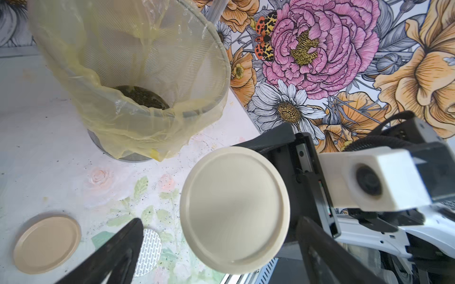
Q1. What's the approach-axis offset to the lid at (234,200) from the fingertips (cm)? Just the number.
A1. 1.7

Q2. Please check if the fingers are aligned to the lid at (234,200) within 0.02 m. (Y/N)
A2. Y.

